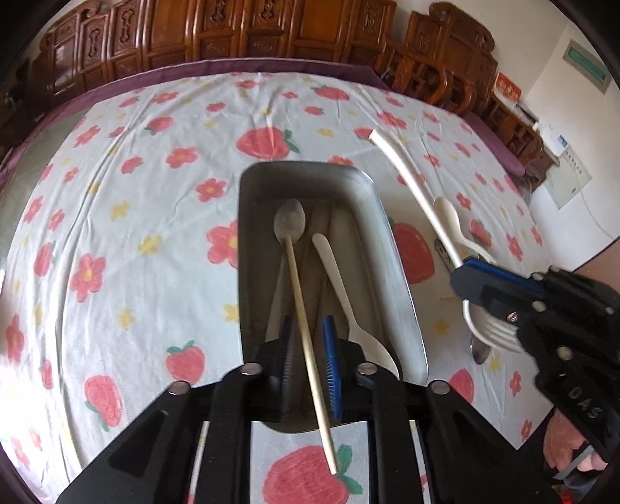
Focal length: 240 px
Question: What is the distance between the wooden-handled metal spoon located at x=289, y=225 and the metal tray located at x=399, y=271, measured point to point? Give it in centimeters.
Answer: Around 10.6 centimeters

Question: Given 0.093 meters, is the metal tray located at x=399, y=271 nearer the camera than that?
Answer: No

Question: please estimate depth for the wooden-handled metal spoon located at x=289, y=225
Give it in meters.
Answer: Around 0.217 meters

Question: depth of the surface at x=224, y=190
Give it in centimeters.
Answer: Around 24.1 centimeters

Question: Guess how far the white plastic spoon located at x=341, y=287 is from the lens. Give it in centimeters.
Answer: Around 20.5 centimeters

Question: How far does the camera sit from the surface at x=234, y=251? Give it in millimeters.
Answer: Around 212 millimeters

